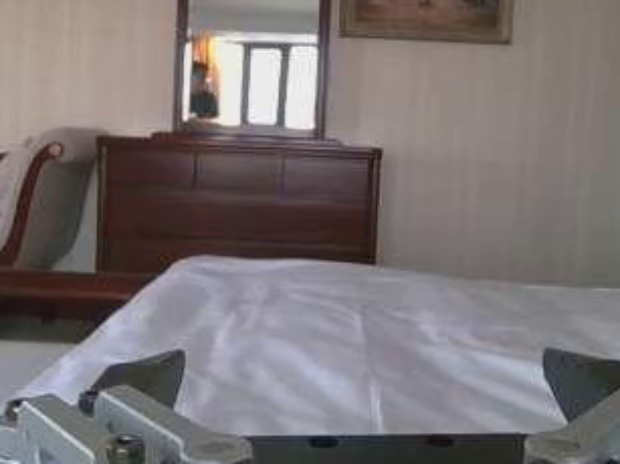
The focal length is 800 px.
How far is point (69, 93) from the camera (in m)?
3.69
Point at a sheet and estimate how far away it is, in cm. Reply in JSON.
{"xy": [299, 345], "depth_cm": 109.3}
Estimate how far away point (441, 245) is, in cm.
375.6
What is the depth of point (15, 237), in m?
2.98
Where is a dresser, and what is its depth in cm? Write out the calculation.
Pixel: (178, 194)
Edges: (100, 202), (377, 208)
Size in pixels = √((377 - 100)² + (208 - 202)²) = 277 px
Actual size ≈ 113.2 cm
Depth = focal length × actual size / size in pixels = 800 × 113.2 / 277 = 326.9 cm
